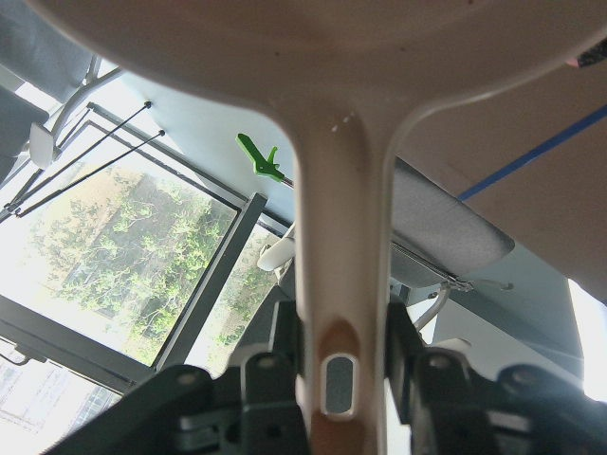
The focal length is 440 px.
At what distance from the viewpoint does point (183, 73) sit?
0.138 m

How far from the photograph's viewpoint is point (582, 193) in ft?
1.375

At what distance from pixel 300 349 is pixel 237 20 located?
11.4 centimetres

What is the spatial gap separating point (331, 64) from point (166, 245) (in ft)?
6.402

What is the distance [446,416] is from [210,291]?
192.6 cm

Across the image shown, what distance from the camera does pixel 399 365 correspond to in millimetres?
124

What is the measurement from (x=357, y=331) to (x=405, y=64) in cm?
8.9

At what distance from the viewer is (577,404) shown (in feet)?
0.303

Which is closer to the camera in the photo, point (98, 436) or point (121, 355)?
point (98, 436)

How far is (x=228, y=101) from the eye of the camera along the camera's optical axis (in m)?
0.140

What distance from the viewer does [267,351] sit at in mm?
112

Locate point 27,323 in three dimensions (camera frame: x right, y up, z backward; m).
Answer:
(-1.044, -0.363, -1.626)

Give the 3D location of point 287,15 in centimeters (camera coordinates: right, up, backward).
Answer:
(-0.7, 7.2, -15.0)

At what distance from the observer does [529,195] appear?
1.457 feet

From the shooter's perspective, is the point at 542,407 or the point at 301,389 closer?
the point at 542,407

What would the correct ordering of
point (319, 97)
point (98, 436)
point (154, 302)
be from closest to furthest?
1. point (98, 436)
2. point (319, 97)
3. point (154, 302)

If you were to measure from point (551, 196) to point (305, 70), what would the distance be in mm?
378

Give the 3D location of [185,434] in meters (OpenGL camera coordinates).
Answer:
(-0.028, -0.047, -0.099)

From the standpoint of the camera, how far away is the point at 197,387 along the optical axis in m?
0.099

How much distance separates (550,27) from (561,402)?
111mm

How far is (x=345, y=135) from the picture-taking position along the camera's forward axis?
0.134 m

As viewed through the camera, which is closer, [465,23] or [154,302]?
[465,23]

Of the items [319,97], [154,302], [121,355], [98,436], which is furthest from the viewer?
[154,302]
